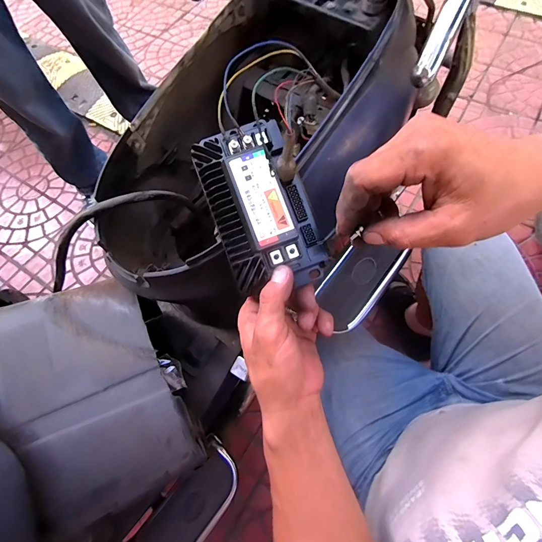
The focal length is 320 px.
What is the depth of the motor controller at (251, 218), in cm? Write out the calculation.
Edges: (243, 124), (302, 285)
Physical size: about 16.8 cm
Apparent size = sqrt((302 - 243)^2 + (285 - 124)^2) = 171 px
Distance from the camera = focal length * physical size / apparent size = 320 * 16.8 / 171 = 31.4 cm
